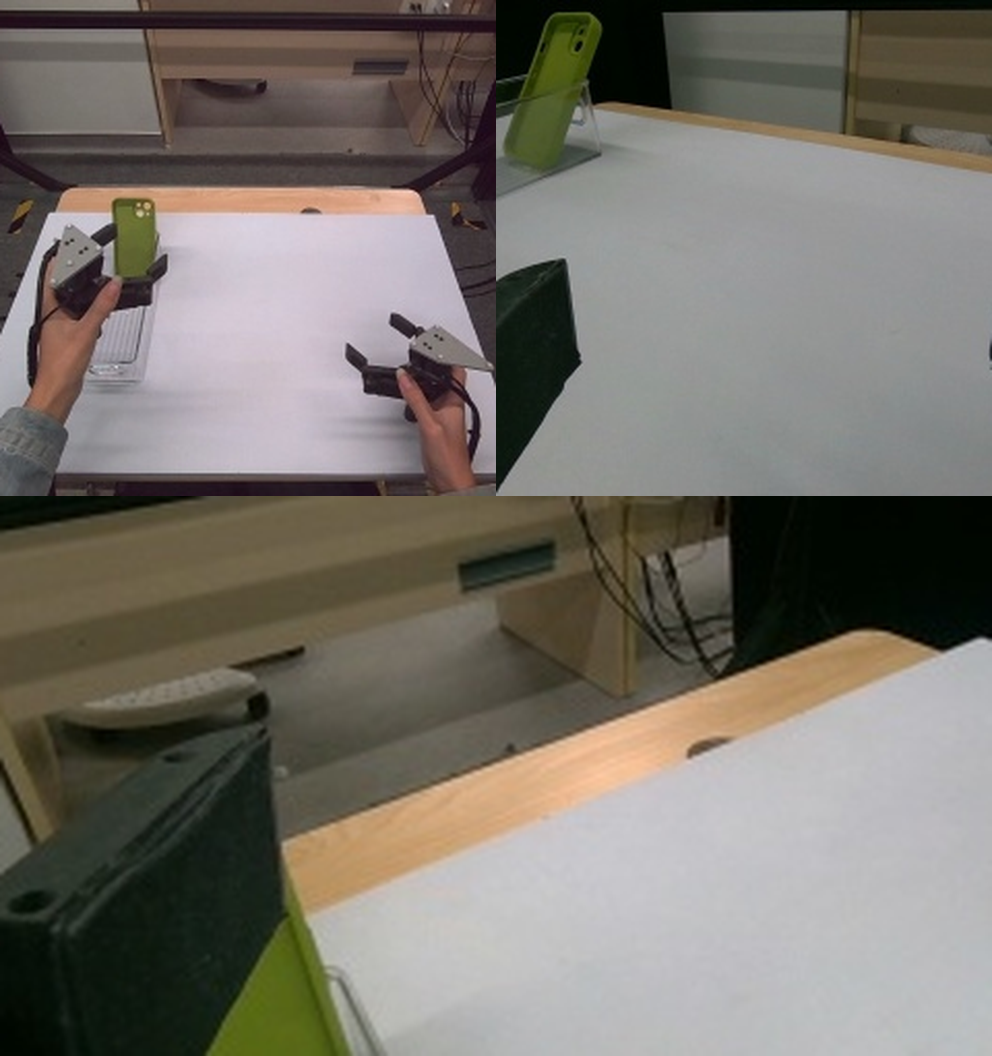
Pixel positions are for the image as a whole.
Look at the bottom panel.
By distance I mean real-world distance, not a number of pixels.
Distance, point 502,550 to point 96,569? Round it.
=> About 69 cm, straight-line.
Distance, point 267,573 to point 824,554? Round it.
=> About 98 cm, straight-line.
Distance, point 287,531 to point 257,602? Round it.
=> About 13 cm, straight-line.
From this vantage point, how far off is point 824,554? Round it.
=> Around 142 cm.
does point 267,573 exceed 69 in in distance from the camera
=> no
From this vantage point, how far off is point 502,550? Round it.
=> I'd say 154 cm.
